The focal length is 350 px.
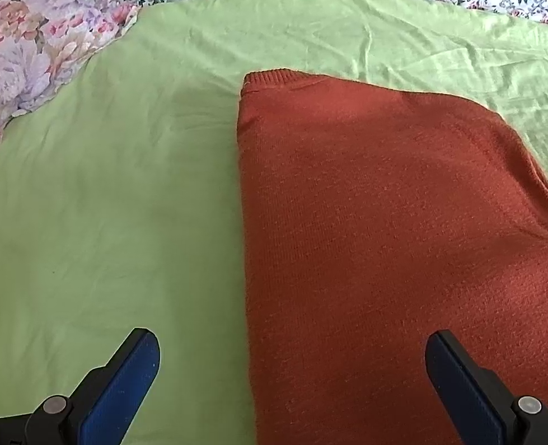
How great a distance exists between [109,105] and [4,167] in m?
0.158

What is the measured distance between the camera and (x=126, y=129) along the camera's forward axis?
33.9 centimetres

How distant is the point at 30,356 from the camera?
179mm

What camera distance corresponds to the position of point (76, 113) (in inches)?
15.01

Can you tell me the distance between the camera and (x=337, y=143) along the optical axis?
238mm

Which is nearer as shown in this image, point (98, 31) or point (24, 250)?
point (24, 250)

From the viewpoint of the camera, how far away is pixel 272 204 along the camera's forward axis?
7.94 inches

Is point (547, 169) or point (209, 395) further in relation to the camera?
point (547, 169)

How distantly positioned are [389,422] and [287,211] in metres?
0.124

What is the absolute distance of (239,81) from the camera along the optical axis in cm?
37.1

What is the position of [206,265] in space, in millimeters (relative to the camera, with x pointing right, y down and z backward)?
(-44, 27, -220)

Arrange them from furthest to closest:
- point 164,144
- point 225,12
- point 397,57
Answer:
point 225,12
point 397,57
point 164,144

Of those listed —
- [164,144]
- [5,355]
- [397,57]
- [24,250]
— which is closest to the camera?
[5,355]

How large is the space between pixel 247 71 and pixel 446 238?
1.002 ft

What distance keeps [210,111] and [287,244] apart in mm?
216

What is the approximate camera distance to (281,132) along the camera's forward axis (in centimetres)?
25.0

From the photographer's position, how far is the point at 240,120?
0.894ft

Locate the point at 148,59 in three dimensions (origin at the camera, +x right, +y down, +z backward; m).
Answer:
(-0.178, -0.229, -0.427)

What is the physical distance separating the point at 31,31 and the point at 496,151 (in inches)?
25.19

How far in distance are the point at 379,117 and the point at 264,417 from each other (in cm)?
23.8

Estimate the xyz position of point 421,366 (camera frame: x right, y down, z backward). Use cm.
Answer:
(6.6, 6.4, -13.6)

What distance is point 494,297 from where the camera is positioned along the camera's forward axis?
15.1 cm

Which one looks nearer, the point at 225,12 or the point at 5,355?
the point at 5,355
